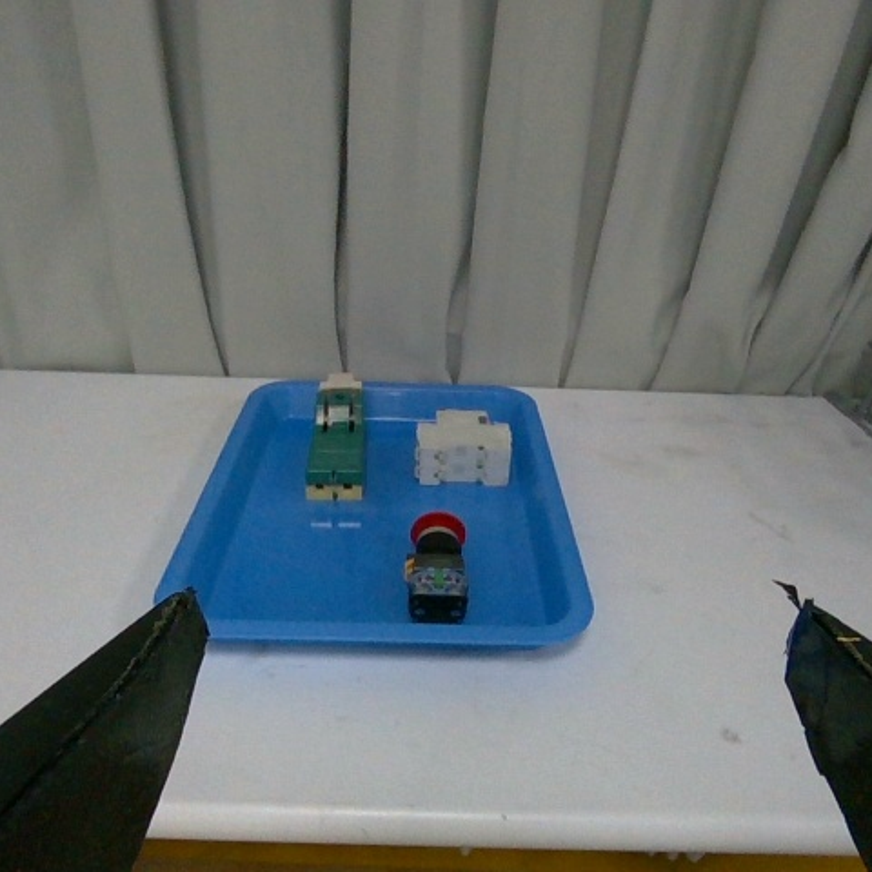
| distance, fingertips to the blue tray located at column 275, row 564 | 0.421 m. |
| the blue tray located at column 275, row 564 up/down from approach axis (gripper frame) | Down 0.253 m. |
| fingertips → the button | 0.359 m. |
